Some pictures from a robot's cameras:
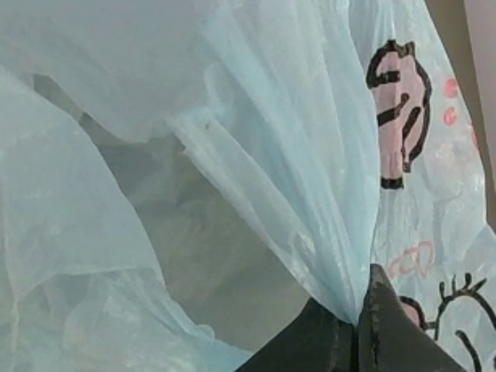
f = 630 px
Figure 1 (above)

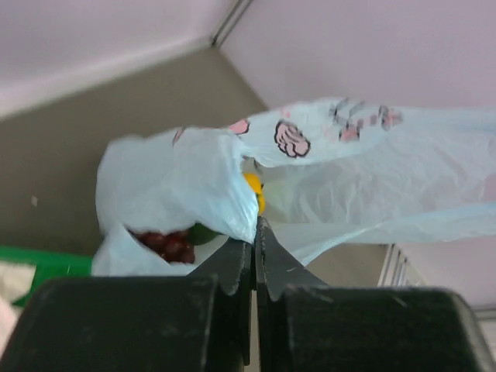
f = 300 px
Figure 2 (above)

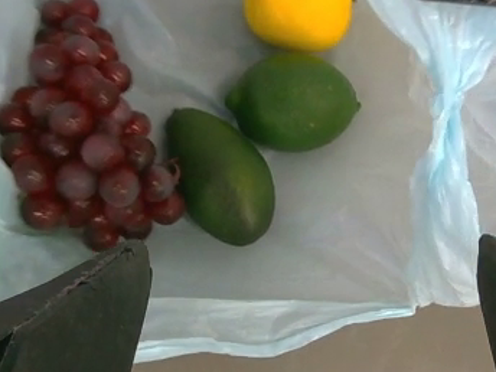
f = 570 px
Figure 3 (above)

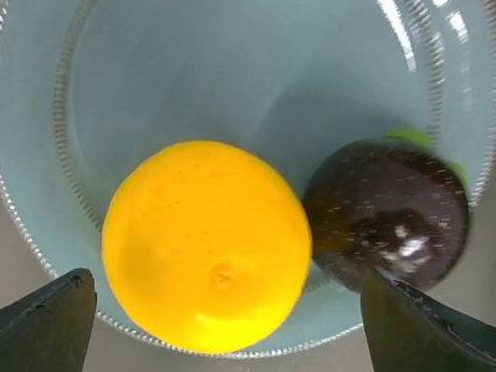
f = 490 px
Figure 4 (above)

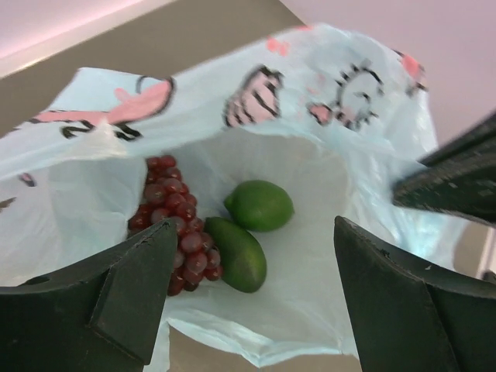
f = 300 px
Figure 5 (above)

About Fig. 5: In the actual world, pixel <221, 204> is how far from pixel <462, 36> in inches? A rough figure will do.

20

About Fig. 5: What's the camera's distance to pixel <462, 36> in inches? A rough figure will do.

20

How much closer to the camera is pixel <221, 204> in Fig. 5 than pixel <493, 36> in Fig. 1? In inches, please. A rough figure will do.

12

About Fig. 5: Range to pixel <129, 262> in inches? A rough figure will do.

4

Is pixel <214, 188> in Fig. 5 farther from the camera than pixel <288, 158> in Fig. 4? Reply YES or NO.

YES

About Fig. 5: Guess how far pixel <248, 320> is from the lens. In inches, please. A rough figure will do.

13

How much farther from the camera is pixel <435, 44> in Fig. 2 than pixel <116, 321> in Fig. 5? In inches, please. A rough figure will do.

19

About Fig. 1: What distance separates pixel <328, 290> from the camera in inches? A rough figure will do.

4

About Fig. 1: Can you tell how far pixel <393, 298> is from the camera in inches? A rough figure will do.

5

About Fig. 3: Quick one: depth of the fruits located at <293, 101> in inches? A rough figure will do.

14

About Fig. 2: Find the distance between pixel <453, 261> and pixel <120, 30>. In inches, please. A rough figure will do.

37

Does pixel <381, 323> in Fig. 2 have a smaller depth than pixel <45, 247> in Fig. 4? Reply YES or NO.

YES

